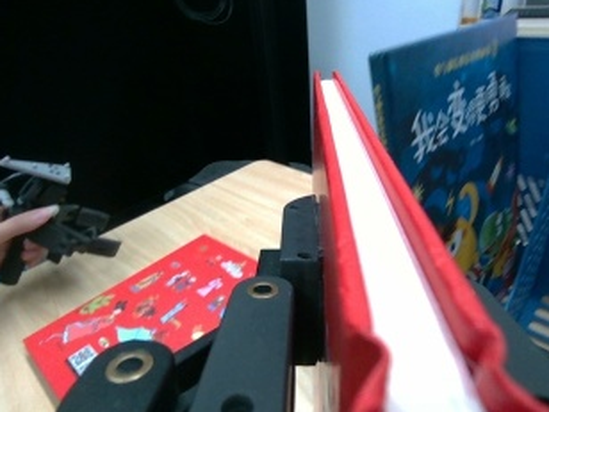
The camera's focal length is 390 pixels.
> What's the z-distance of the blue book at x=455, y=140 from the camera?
Somewhere near 29.2 cm.
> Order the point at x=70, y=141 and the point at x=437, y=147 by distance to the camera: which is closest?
The point at x=437, y=147 is in front.
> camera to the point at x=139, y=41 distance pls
It's about 150.4 cm away.
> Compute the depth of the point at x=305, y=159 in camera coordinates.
Roughly 188.6 cm from the viewpoint.
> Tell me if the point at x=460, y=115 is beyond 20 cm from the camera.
yes
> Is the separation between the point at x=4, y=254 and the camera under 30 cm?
no
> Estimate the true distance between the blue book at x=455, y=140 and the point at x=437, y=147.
~2.8 cm
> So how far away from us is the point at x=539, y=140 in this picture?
About 36.1 cm.
